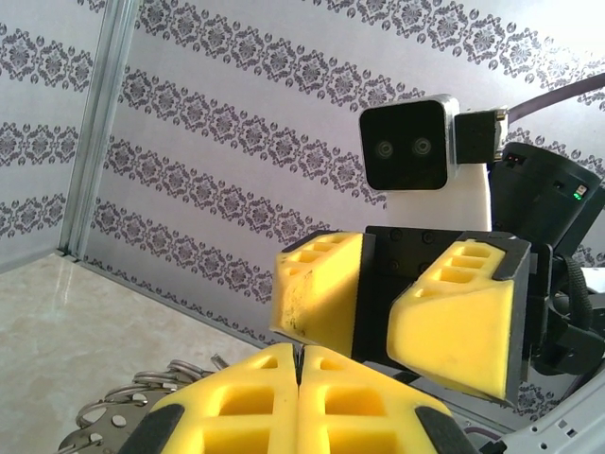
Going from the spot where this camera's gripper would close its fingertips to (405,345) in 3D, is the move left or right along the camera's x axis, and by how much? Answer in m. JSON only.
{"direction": "right", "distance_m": 0.028}

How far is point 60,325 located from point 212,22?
54.9cm

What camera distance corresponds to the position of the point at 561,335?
0.753ft

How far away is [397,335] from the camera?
0.100m

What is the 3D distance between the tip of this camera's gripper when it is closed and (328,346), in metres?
0.061

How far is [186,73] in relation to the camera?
0.668 metres

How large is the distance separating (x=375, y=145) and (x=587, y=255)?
63.4 cm

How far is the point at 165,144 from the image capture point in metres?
0.707

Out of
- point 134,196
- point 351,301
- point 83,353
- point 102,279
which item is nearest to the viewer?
point 351,301

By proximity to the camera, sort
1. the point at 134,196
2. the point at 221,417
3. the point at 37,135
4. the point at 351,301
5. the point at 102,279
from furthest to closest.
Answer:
the point at 134,196, the point at 102,279, the point at 37,135, the point at 351,301, the point at 221,417

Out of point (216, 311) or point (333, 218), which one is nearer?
point (333, 218)

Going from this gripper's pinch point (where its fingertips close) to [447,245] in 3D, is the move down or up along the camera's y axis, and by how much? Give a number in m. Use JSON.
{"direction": "up", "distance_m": 0.027}

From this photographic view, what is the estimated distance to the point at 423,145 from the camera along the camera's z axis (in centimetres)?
17.2

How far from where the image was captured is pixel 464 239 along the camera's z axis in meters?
0.150

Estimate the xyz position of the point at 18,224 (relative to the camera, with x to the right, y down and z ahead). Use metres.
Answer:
(-0.489, -0.010, 0.647)

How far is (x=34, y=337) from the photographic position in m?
0.507

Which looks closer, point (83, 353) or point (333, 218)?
point (83, 353)

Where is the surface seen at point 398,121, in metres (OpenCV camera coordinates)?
(0.048, -0.051, 0.174)

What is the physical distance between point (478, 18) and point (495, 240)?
0.573 meters

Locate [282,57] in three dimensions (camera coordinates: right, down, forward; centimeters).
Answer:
(-2.4, -29.5, 63.2)

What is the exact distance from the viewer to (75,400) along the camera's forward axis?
44.3 centimetres

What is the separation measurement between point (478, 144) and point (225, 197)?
588 mm

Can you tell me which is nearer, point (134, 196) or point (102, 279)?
point (102, 279)

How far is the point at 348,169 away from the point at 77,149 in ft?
1.695

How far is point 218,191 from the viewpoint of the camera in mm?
710

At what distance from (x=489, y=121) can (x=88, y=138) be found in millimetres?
742

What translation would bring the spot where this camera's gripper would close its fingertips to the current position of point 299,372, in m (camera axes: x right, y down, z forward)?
(0.000, -0.005, -0.016)
